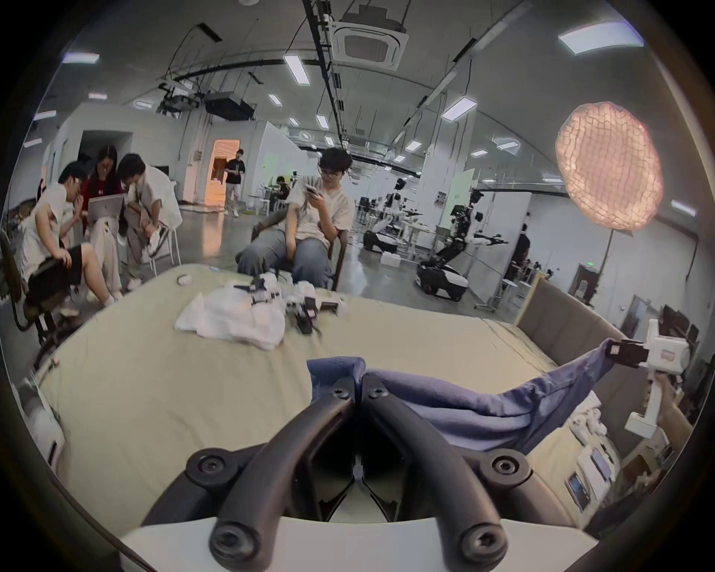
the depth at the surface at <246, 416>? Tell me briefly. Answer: 32.7 cm from the camera.
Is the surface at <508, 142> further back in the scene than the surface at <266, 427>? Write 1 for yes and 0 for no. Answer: 1
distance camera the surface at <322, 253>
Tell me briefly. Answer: About 117.4 cm.
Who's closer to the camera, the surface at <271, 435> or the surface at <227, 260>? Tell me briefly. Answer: The surface at <271, 435>.
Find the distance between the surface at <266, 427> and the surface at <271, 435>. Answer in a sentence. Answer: I get 2.1 cm.
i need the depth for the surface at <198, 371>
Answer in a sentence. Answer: It's about 37.4 cm away.
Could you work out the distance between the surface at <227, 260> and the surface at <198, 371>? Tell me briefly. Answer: roughly 230.2 cm
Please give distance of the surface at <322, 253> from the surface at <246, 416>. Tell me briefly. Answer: 95.8 cm or so.
